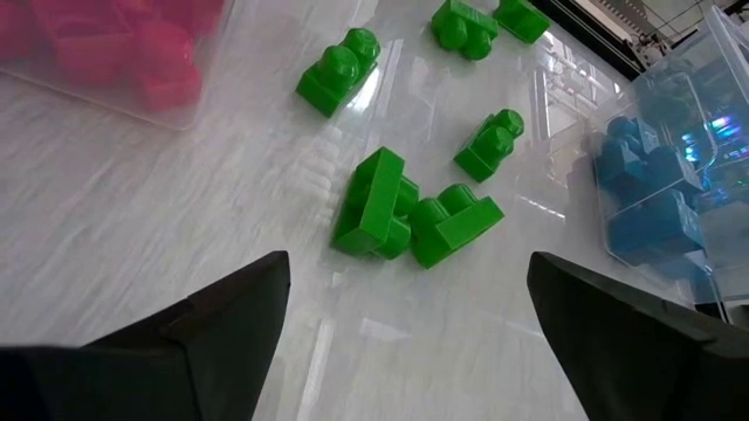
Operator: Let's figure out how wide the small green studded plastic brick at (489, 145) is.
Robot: 1.3 in
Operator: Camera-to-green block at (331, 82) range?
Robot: 9.9 in
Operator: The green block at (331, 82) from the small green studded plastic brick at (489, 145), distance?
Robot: 5.2 in
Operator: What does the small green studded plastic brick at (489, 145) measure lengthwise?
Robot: 2.6 in
